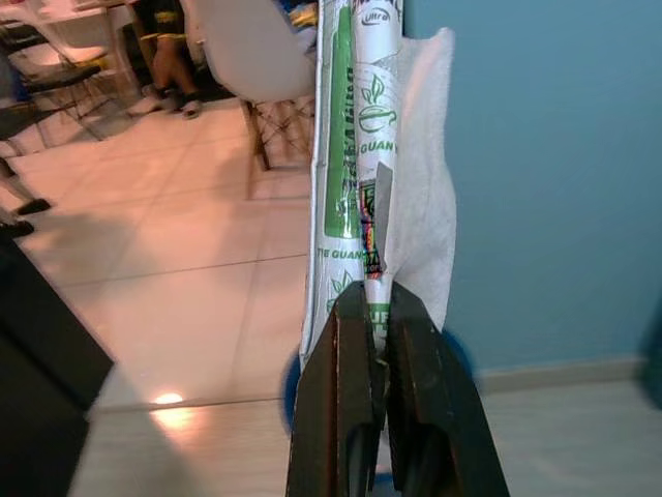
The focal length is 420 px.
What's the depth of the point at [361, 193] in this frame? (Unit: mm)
104 millimeters

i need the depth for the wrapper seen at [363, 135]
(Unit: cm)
10.7 centimeters

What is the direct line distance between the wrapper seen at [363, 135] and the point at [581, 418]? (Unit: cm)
93.7 centimeters

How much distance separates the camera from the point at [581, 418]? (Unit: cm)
82.1 centimeters

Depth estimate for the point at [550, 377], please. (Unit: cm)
85.5 centimeters

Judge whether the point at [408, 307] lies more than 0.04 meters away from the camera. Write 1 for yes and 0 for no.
1

